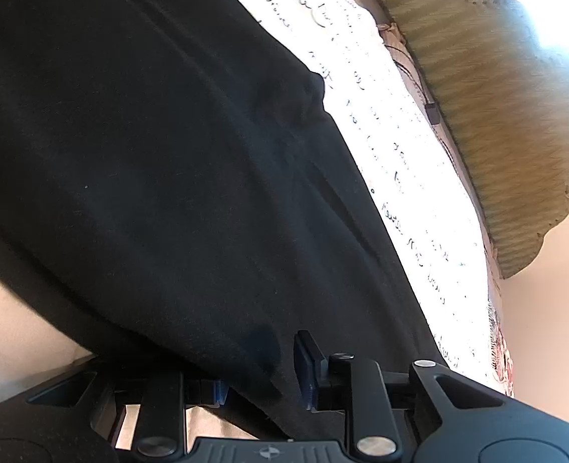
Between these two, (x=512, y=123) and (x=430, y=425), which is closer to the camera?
(x=430, y=425)

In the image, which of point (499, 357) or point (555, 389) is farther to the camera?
point (555, 389)

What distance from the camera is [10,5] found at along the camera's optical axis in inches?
3.58

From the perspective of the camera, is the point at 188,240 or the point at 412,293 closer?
the point at 188,240

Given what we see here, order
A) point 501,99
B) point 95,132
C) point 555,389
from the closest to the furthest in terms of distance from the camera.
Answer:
point 95,132 → point 501,99 → point 555,389

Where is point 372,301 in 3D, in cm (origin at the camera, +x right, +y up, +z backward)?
(6.3, -4.9, -26.0)

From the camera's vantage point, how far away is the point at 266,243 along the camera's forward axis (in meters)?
0.18

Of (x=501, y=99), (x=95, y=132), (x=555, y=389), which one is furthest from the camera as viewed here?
(x=555, y=389)

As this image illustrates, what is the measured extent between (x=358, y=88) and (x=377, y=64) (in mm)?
173

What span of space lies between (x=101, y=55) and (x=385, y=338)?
25.7 centimetres

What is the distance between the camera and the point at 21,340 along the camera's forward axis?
0.08 metres

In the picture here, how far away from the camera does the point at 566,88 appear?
1187mm

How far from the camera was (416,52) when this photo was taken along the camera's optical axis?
128.3 centimetres

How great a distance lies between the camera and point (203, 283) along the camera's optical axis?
0.14m

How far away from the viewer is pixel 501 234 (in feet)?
6.35

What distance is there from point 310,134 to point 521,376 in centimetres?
234.3

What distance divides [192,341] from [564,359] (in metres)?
2.45

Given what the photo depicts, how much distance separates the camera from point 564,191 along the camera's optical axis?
62.71 inches

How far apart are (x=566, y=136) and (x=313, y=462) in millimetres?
1924

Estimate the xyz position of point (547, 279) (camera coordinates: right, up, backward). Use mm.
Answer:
(1792, -293, -2069)

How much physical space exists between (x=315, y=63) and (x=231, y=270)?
23.1 cm

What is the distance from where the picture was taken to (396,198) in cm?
38.1

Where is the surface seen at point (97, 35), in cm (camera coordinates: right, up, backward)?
(-7.5, 8.1, -12.5)
